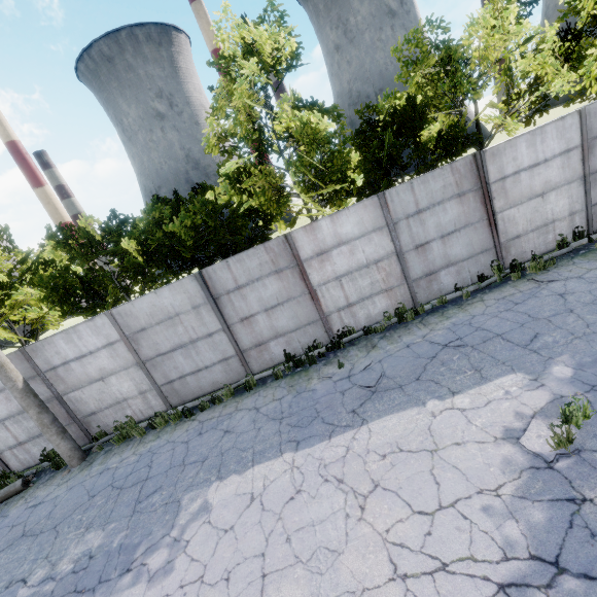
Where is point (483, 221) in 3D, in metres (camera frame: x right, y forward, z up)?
(5.58, 9.81, 2.29)

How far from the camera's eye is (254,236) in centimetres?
1379

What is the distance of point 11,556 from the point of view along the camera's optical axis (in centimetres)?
735

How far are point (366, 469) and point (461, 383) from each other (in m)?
2.63

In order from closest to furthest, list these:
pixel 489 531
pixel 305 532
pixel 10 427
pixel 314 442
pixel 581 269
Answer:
pixel 489 531, pixel 305 532, pixel 314 442, pixel 581 269, pixel 10 427

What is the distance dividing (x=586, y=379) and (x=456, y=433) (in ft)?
7.77

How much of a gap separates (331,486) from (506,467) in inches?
107

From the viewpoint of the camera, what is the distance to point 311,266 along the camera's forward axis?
9.98 metres

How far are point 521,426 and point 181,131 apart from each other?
78333mm

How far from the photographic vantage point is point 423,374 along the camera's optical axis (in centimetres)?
725

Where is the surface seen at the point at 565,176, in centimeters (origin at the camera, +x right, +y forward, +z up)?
(779, 944, 354)

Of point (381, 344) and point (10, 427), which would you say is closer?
point (381, 344)

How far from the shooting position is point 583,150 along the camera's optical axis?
9.22 metres

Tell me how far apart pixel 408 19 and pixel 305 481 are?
88.0 m

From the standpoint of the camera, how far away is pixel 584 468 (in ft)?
13.5

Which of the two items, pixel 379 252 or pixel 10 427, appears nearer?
pixel 379 252

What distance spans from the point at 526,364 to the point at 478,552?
3.78 metres

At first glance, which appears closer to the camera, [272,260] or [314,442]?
[314,442]

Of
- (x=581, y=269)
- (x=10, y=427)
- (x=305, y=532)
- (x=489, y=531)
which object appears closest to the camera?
(x=489, y=531)

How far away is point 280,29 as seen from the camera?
989cm

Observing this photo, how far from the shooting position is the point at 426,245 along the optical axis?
991 centimetres

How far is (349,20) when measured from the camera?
67.9m

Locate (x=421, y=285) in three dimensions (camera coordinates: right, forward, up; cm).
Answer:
(388, 1024, 39)
